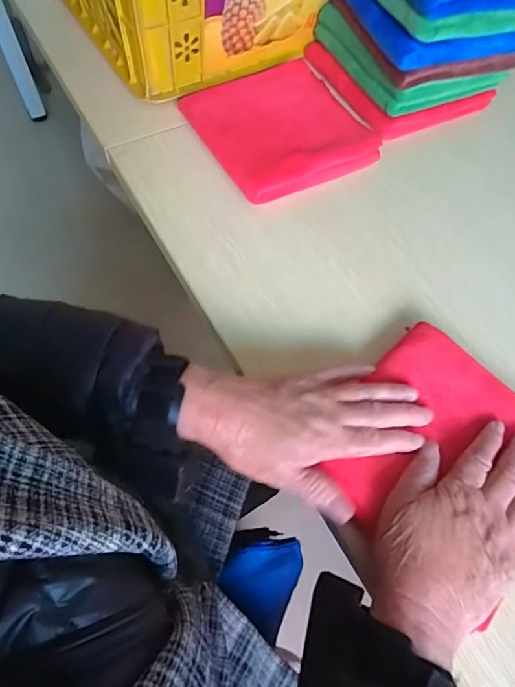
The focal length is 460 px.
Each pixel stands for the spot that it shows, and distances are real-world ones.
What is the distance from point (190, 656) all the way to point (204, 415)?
149 millimetres

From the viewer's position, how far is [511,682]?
30.6 centimetres

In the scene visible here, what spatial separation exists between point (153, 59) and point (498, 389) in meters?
0.50

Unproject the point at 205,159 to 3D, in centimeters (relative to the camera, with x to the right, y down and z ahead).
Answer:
(-5.3, -18.9, 48.0)

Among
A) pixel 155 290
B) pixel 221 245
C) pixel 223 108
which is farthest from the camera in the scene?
pixel 155 290

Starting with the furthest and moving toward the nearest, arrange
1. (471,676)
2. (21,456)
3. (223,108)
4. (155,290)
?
(155,290), (223,108), (471,676), (21,456)

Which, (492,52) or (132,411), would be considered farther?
(492,52)

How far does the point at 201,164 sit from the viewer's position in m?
0.48

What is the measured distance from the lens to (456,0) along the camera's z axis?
422mm

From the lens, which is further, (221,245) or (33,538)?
(221,245)

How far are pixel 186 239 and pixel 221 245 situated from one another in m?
0.04

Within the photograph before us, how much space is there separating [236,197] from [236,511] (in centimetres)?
32.9

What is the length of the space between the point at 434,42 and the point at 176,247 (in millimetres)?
326

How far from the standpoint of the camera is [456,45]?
1.560 ft

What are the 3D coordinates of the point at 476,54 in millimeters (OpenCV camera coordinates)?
(234, -308, 499)

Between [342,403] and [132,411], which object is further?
[342,403]

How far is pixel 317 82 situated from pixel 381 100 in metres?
0.09

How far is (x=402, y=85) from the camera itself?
495 mm

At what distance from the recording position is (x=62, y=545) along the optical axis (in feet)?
0.52

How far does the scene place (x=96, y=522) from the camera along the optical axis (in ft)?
0.57

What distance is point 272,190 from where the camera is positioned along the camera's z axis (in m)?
0.48

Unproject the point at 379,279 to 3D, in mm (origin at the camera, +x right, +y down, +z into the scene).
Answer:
(130, -68, 492)

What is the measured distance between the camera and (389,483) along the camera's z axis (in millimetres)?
334
